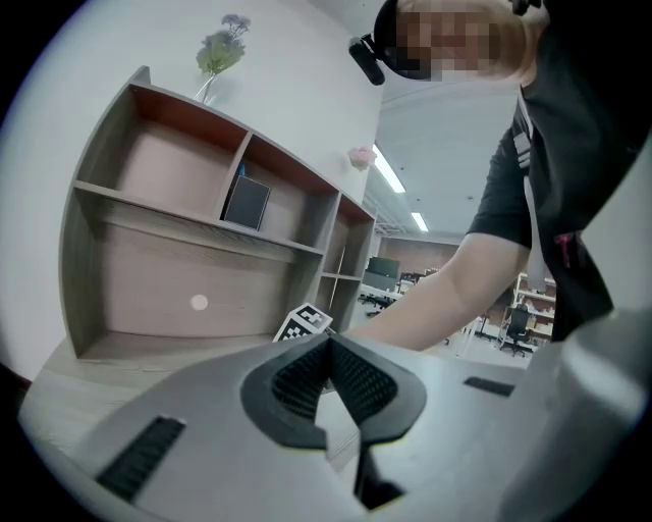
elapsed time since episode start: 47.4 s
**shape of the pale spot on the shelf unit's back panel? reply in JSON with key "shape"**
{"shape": "round"}

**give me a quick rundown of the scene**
A gripper is in the foreground, facing a wooden shelving unit against a pale wall, with flowers on top. Someone in dark clothes and a cap is reaching in from the right. Behind them is a room with ceiling lights, desks and chairs.

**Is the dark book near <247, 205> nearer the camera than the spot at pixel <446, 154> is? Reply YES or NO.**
YES

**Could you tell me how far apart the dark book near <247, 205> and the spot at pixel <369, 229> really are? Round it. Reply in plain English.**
48 centimetres

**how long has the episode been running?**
47.4 s

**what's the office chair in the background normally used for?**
It's for sitting on, usually while working at a desk.

